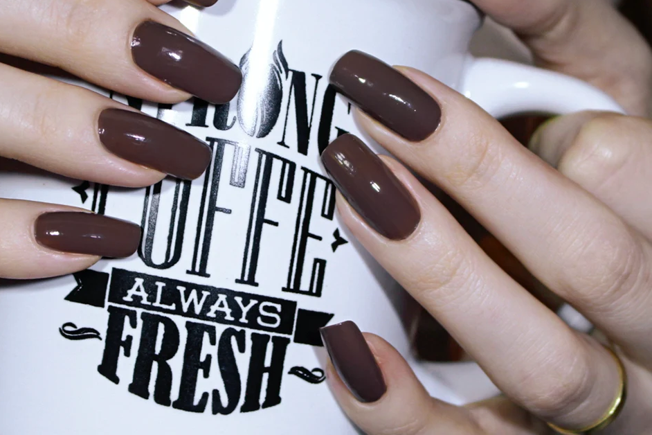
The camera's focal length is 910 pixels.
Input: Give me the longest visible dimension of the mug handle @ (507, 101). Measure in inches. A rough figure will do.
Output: In real life, the mug handle @ (507, 101) is about 3 in long.
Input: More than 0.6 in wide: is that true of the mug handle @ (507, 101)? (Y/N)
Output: Y
